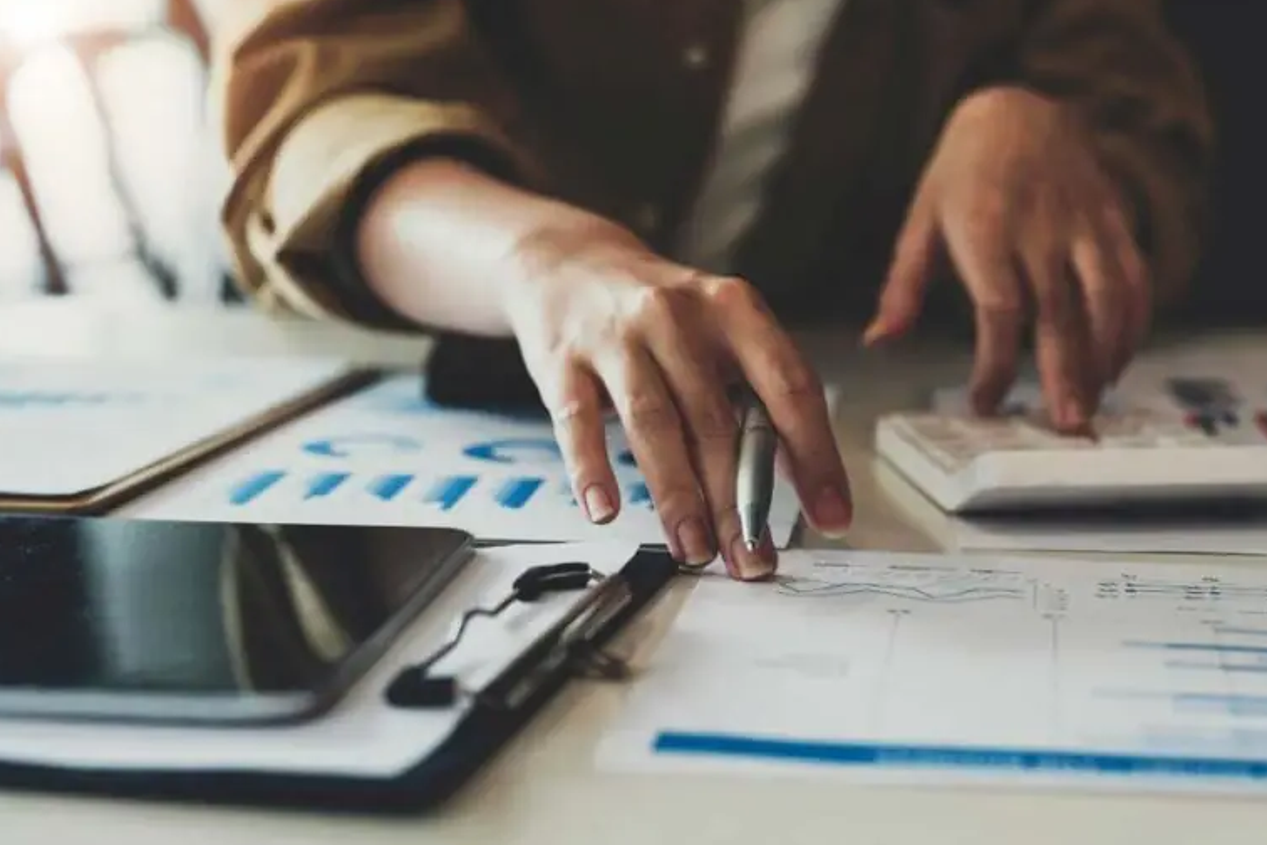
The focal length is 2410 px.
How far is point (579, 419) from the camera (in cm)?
85.5
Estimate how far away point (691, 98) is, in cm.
135.0
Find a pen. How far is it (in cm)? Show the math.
Position in the image: (756, 471)
Edge pixels: (753, 549), (756, 398)
Apparent size = √((756 - 753)² + (549 - 398)²) = 151 px
Actual size ≈ 5.2 cm
Distance from the camera = focal length × actual size / apparent size = 2410 × 5.2 / 151 = 83.0 cm
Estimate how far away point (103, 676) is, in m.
0.691
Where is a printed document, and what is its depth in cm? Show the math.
Position in the image: (424, 478)
Edge pixels: (141, 498), (795, 493)
Apparent size = √((795 - 141)² + (498 - 493)²) = 654 px
Actual size ≈ 25.7 cm
Distance from the camera = focal length × actual size / apparent size = 2410 × 25.7 / 654 = 94.7 cm
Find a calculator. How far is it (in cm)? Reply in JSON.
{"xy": [1086, 463], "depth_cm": 88.6}
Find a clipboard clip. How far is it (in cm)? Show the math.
Position in the image: (540, 653)
Edge pixels: (393, 705), (632, 592)
Apparent size = √((632 - 393)² + (705 - 592)²) = 264 px
Actual size ≈ 8.1 cm
Distance from the camera = focal length × actual size / apparent size = 2410 × 8.1 / 264 = 73.9 cm
